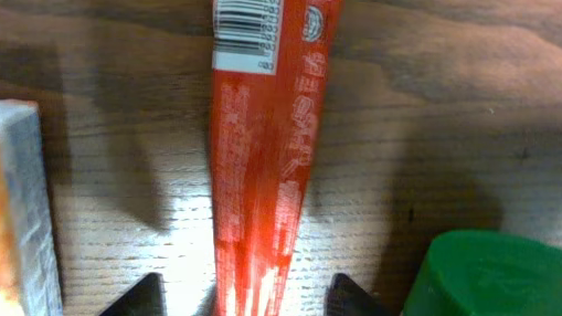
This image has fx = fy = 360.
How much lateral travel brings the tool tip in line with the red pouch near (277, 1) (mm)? 9 millimetres right.
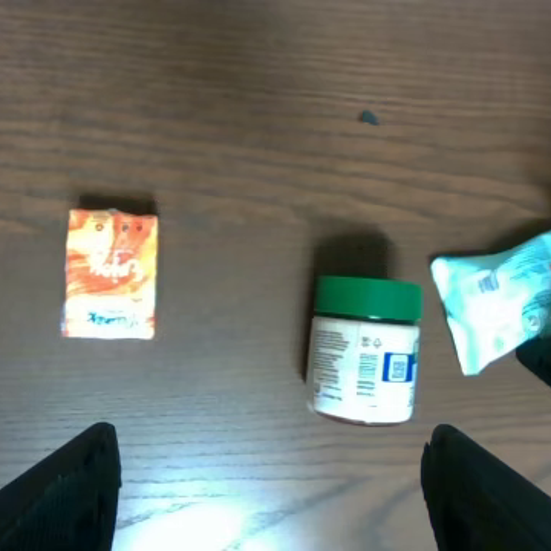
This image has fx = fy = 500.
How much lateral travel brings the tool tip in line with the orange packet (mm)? 92 millimetres left.
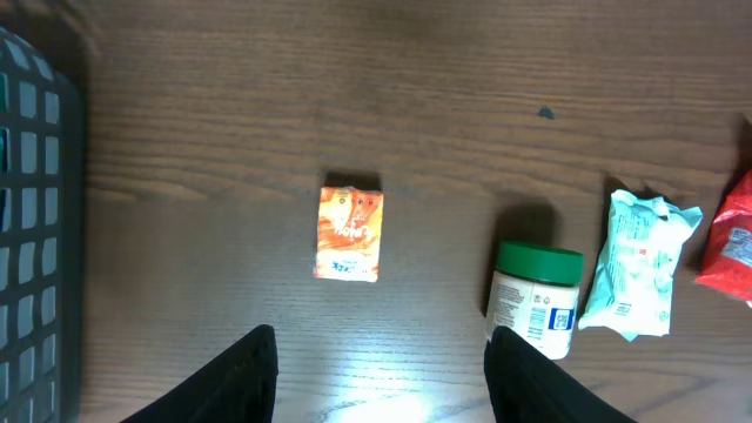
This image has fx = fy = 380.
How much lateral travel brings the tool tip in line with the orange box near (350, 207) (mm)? 22 millimetres left.
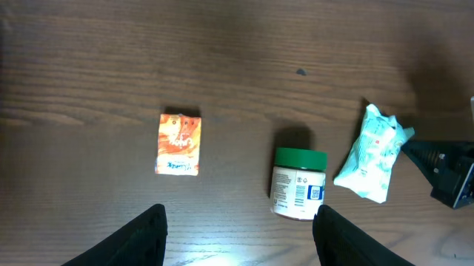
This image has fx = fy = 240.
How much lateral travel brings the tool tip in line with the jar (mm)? 71 millimetres right.
